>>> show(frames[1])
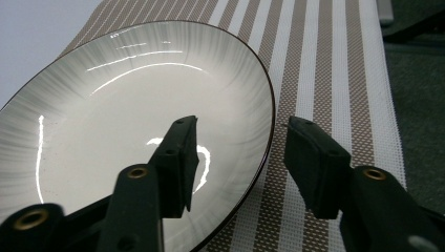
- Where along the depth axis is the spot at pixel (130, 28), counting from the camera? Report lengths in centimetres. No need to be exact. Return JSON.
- {"result_cm": 19}
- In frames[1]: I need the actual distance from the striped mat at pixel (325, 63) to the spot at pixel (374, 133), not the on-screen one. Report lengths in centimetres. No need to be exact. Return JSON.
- {"result_cm": 6}
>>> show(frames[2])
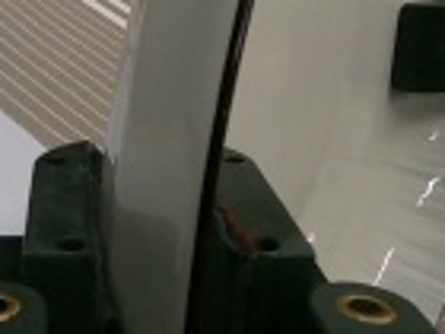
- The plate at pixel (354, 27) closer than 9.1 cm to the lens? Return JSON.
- {"result": false}
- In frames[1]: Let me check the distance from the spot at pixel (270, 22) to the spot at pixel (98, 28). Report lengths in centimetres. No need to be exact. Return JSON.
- {"result_cm": 19}
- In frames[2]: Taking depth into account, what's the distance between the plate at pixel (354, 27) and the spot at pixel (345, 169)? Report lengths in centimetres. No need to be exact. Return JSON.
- {"result_cm": 4}
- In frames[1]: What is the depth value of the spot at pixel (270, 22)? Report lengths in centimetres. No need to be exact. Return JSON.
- {"result_cm": 21}
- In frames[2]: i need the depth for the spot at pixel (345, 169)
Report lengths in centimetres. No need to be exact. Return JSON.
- {"result_cm": 20}
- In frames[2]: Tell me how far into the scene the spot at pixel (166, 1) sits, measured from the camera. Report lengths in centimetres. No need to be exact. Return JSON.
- {"result_cm": 8}
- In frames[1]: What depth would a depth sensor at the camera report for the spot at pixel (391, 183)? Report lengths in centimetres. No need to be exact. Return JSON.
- {"result_cm": 6}
